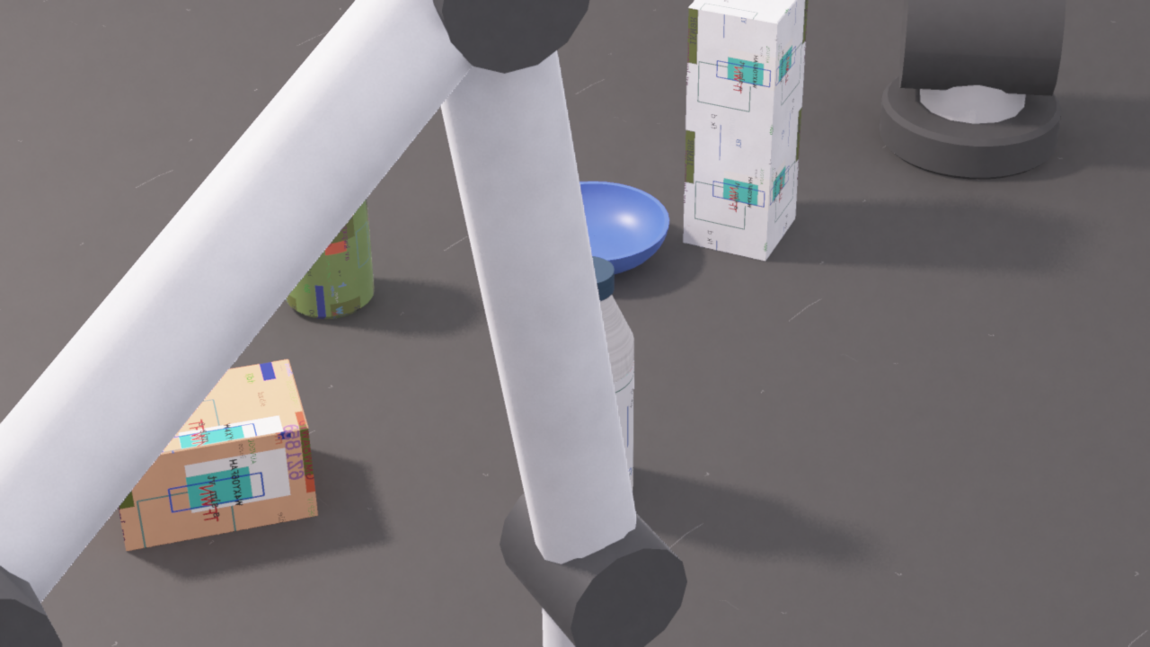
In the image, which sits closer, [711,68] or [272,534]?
[272,534]

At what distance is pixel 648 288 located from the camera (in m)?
1.398

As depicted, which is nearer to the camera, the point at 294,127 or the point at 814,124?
the point at 294,127

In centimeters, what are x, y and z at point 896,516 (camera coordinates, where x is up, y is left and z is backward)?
(-11.5, -19.2, -118.9)

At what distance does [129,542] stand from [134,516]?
0.063 feet

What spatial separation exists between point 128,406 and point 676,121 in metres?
1.025

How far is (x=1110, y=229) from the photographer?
1.457 metres

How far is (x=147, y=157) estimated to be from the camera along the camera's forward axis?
1.563 metres

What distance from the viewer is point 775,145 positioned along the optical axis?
1.382 metres

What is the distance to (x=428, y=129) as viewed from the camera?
1.595m

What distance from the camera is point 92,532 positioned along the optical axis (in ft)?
2.046

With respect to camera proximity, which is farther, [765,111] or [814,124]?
[814,124]

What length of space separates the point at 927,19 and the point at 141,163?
2.018 ft

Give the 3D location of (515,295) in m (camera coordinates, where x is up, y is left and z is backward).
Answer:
(0.011, 0.023, -0.762)

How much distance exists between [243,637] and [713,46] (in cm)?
51.9

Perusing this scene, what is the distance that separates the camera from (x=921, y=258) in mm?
1427

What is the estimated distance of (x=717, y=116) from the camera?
137.9cm
